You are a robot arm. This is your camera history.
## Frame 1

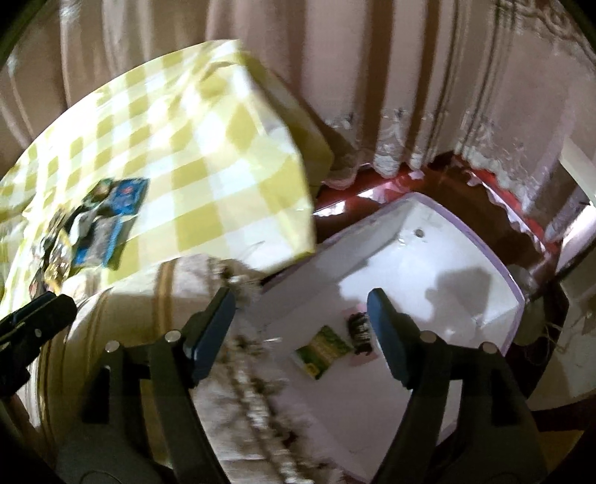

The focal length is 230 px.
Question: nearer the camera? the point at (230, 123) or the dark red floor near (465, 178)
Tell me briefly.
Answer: I'd say the point at (230, 123).

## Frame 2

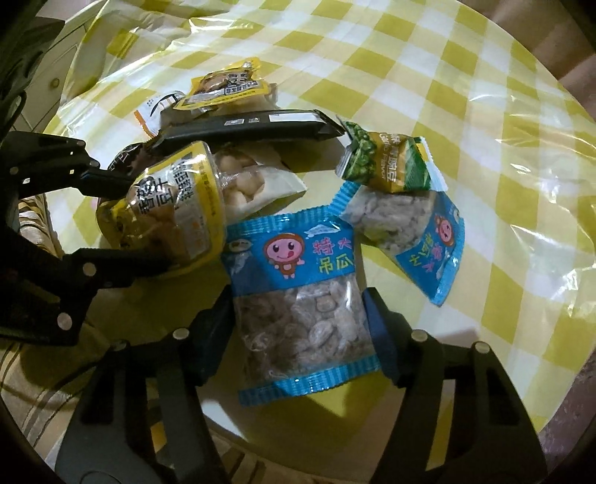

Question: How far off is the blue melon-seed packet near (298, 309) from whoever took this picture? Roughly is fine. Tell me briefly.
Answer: Somewhere near 96 mm.

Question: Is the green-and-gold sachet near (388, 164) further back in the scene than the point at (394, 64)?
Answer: No

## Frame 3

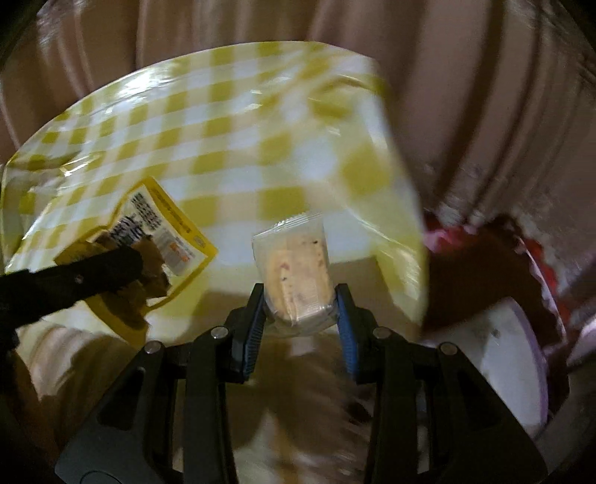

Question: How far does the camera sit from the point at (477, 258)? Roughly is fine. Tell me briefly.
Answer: I'd say 1004 mm.

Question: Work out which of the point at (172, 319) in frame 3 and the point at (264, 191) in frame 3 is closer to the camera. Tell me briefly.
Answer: the point at (172, 319) in frame 3

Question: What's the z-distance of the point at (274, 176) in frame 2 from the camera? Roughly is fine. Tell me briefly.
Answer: The camera is 143 mm from the point at (274, 176) in frame 2.

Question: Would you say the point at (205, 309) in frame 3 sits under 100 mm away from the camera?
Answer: No

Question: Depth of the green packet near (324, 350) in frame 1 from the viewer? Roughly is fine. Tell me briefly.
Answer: 269 mm.

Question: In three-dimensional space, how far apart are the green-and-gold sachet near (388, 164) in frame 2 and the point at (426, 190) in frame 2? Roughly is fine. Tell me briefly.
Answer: Roughly 32 mm in a straight line.

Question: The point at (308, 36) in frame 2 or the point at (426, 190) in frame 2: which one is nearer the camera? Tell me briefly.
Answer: The point at (426, 190) in frame 2.

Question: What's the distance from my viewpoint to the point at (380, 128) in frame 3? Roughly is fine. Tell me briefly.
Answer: About 231 mm.

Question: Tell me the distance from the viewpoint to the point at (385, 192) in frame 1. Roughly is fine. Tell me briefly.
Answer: 1216 mm.

